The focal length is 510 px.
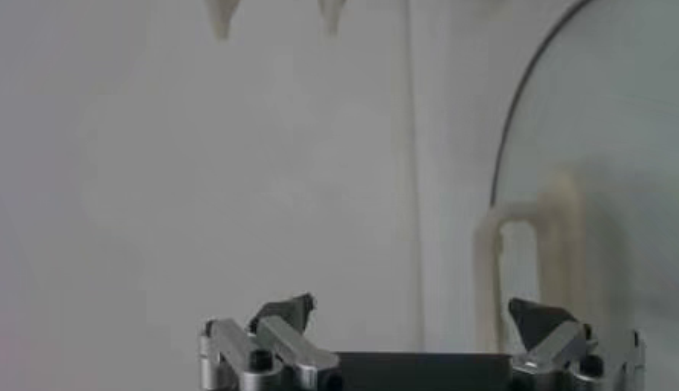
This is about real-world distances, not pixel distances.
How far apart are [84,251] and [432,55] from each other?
0.424 meters

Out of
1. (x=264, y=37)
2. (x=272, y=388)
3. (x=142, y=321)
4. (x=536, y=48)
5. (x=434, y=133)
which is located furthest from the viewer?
(x=264, y=37)

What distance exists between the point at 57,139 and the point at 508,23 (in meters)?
0.499

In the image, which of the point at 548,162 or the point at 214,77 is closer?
the point at 548,162

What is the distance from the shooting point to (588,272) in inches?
9.62

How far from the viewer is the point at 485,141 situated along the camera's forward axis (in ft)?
1.215

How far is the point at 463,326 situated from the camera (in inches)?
17.12

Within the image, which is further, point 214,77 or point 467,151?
point 214,77

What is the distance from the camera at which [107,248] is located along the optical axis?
0.571m

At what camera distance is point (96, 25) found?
0.597 m

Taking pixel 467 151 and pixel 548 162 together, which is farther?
pixel 467 151

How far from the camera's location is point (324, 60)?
0.615 meters

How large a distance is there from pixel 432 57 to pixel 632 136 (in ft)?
1.079

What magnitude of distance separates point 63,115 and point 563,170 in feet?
1.767

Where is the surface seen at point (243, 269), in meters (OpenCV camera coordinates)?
(-0.105, 0.082, 0.578)

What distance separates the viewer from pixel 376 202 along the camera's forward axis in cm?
59.8

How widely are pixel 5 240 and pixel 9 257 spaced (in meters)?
0.018

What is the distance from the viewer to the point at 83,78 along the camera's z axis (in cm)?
58.9

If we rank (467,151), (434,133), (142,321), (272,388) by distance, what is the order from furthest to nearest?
(142,321) > (434,133) > (467,151) > (272,388)

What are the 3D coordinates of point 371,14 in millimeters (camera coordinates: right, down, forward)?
(41, -226, 625)

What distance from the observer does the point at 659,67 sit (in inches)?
7.28

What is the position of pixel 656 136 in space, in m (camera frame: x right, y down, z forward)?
(0.128, -0.024, 0.190)

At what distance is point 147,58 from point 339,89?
0.728 ft
